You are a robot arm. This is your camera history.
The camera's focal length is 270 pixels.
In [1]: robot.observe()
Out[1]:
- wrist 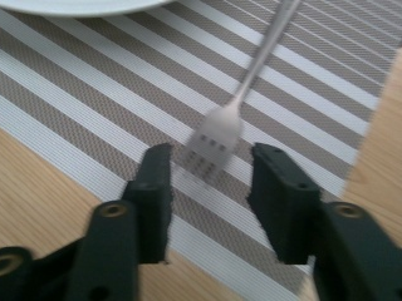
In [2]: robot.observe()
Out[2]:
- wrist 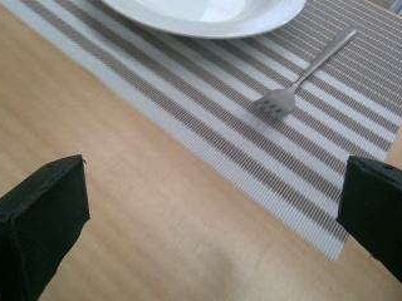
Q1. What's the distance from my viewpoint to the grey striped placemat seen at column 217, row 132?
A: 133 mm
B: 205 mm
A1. B

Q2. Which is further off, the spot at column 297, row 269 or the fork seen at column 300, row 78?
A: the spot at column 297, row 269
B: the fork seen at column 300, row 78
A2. B

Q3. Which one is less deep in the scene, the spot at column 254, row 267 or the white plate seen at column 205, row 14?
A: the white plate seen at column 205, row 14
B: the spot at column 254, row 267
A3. B

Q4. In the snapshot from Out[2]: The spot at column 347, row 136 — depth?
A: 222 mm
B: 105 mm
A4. A

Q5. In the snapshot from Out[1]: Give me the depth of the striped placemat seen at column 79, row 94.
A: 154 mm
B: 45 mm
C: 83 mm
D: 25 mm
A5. A

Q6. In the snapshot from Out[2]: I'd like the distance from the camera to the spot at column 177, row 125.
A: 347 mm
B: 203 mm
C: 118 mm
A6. B

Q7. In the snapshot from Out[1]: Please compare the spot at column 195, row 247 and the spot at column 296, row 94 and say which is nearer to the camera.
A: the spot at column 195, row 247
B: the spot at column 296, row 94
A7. A

